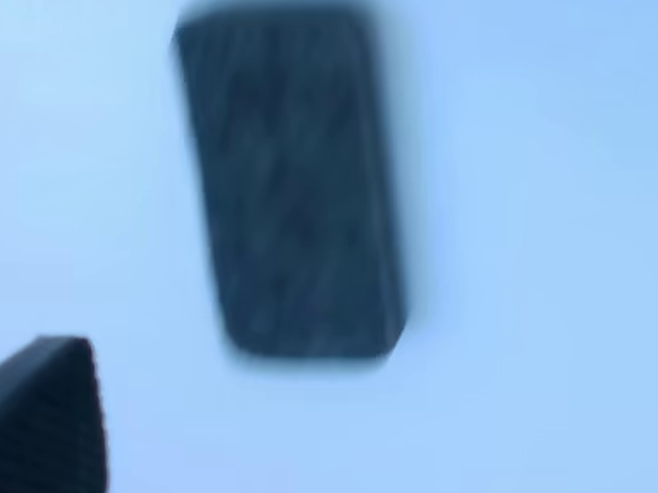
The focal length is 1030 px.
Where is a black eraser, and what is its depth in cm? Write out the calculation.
Pixel: (280, 76)
Edge pixels: (271, 3), (311, 358)
Span in the image = sqrt((311 - 271)^2 + (358 - 3)^2) = 357 px
Physical span ≈ 10.6 cm
Depth = focal length * physical span / span in the image = 1030 * 10.6 / 357 = 30.6 cm
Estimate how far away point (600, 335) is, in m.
0.306
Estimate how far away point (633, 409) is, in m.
0.311
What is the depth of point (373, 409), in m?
0.322
